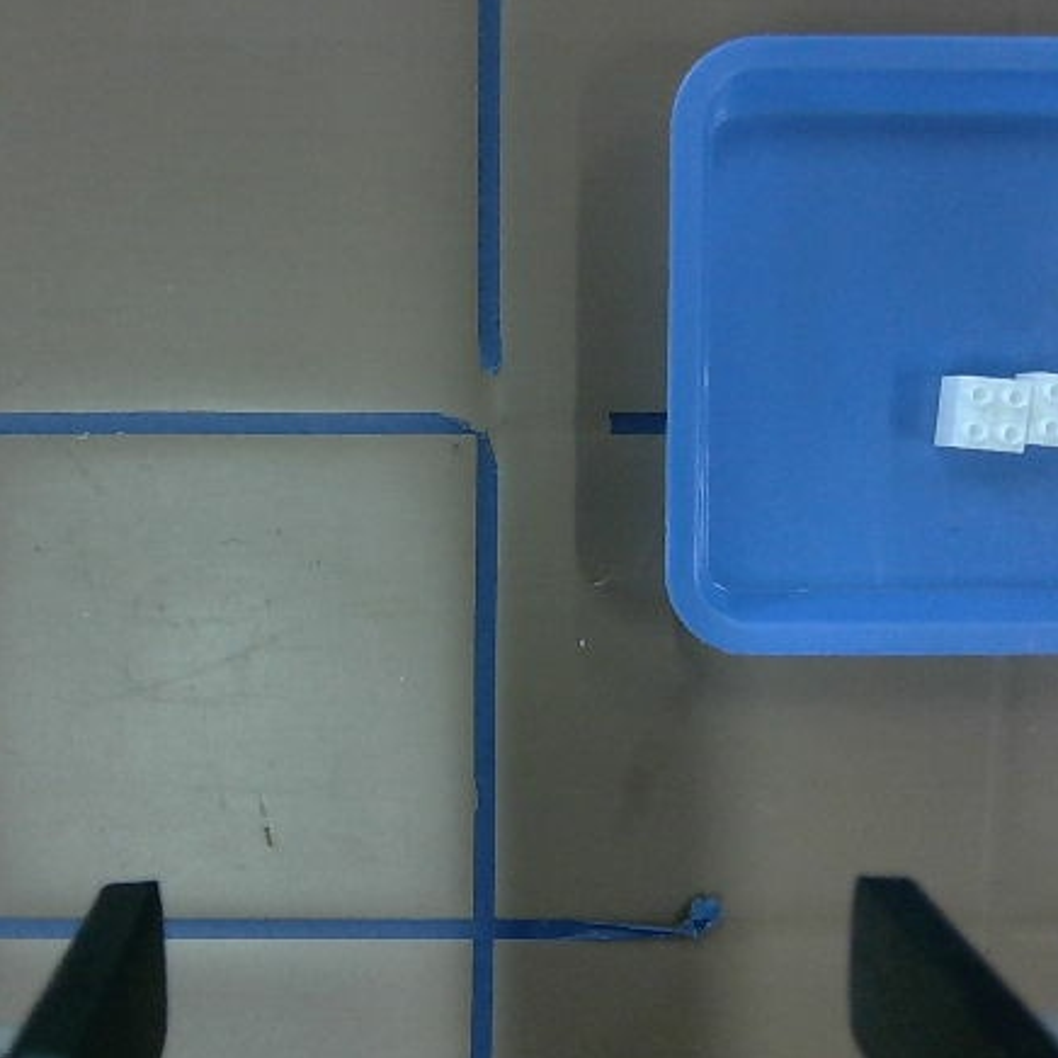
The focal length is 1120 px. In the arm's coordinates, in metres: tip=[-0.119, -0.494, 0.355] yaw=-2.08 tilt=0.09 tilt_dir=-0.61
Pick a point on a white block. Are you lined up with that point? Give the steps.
White block: pixel (983, 411)
Where the gripper would land: (454, 594)
Offset right in the image ≈ 0.235 m
Offset up in the image ≈ 0.078 m
Image right, in the arm's axes = (cos(yaw), sin(yaw)) = (cos(-2.08), sin(-2.08)) = (-0.487, -0.873)
Image up, in the arm's axes = (-sin(yaw), cos(yaw)) = (0.873, -0.487)
Move = offset right × image right + offset up × image up = 0.235 × (-0.487, -0.873) + 0.078 × (0.873, -0.487) = (-0.046, -0.243) m
Target = tip + move = (-0.119, -0.494) + (-0.046, -0.243) = (-0.165, -0.737) m
Distance to move = √((-0.046)² + (-0.243)²) = 0.247 m
Lined up (within 0.02 m)? 0.247 ≥ 0.02, so no
